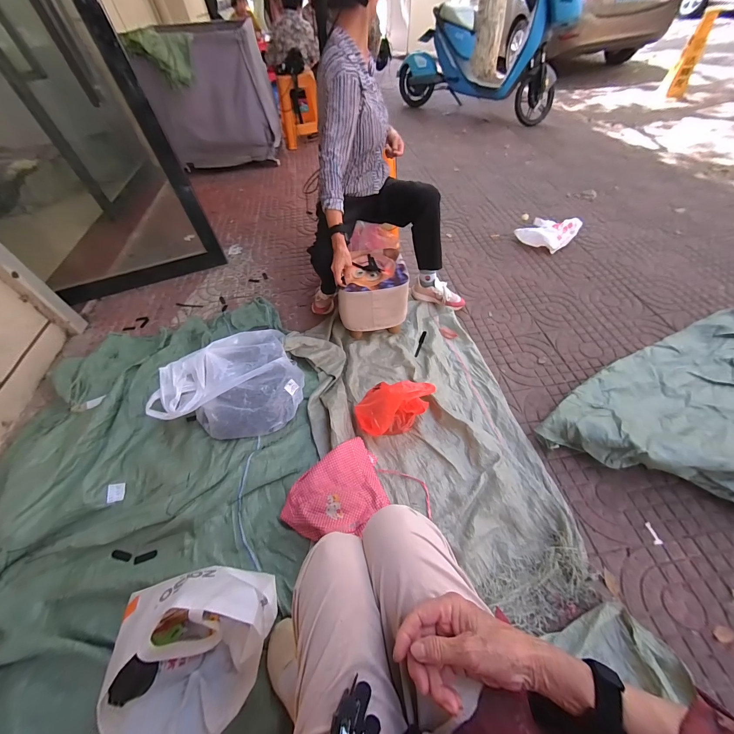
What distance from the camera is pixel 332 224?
3.169ft

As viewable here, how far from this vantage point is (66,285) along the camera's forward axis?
133.8 centimetres

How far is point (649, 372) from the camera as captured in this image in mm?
1000

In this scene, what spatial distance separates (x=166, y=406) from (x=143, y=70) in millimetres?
2095

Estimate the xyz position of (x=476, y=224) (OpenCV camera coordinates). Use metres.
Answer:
(0.582, -0.758, 1.650)

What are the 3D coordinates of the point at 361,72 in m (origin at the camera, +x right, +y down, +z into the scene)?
(-0.016, -0.844, 0.889)

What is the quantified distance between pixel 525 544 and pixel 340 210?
1.057 meters

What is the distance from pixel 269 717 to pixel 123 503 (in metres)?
0.633

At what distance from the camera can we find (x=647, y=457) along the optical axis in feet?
2.560

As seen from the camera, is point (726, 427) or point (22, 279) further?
point (22, 279)

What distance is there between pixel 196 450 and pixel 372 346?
67.8 centimetres

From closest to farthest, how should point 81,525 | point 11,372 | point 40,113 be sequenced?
point 81,525 → point 11,372 → point 40,113

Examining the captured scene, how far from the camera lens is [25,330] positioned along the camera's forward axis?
110.7cm

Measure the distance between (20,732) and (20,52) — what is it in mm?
2412

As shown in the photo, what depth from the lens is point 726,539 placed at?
0.754 m

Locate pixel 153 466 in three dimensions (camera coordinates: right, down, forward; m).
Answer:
(-0.635, 0.294, 0.922)

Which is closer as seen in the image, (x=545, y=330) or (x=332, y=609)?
(x=332, y=609)

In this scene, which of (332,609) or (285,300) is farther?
(285,300)

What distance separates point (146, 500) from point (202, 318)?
2.409ft

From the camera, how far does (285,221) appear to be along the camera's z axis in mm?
1792

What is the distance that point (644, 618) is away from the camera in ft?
2.224

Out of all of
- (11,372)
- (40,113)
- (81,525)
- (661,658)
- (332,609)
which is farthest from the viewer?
(40,113)

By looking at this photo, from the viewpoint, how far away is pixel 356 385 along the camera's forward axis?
1077 millimetres
